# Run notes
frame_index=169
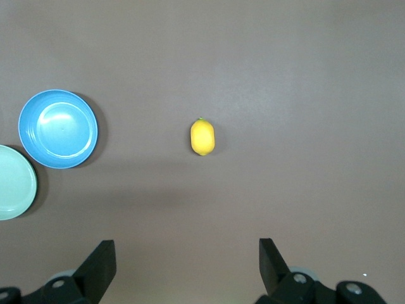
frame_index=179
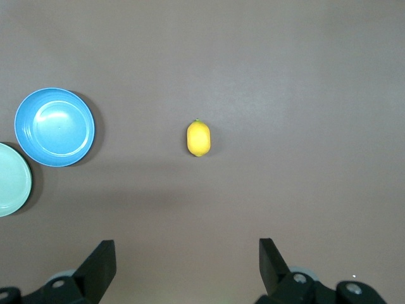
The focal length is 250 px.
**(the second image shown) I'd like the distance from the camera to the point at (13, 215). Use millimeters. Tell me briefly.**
Roughly 653 millimeters from the viewpoint.

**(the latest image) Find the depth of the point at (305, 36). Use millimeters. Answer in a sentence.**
Its depth is about 619 millimeters.

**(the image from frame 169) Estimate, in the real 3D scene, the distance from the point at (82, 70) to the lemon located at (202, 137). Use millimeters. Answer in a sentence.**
It's about 351 millimeters.

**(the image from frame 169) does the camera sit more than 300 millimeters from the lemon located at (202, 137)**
yes

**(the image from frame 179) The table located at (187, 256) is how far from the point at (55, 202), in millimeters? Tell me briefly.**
Looks like 385 millimeters.

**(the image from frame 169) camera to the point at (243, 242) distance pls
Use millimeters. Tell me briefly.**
663 millimeters, roughly.

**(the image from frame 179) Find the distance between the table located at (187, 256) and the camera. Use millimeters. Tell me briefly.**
Roughly 674 millimeters from the viewpoint.

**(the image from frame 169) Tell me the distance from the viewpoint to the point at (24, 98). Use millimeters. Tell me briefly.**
Roughly 621 millimeters from the viewpoint.

